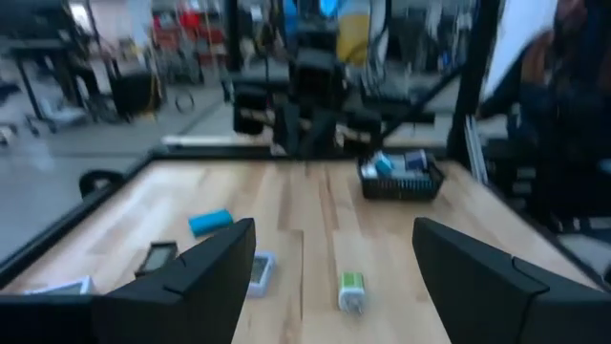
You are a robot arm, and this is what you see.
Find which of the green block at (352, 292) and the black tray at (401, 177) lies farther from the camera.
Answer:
Checking the green block at (352, 292) against the black tray at (401, 177), the farther from the camera turns out to be the black tray.
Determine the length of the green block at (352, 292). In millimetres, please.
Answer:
Taking its longest dimension, the green block at (352, 292) measures about 43 mm.
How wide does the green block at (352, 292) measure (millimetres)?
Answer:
The green block at (352, 292) is approximately 27 mm in width.
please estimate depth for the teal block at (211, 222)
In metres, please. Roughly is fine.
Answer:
The distance from the camera to the teal block at (211, 222) is 0.47 m.
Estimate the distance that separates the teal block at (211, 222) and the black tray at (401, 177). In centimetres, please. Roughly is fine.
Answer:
In the real scene, the teal block at (211, 222) and the black tray at (401, 177) are separated by 33 cm, point to point.
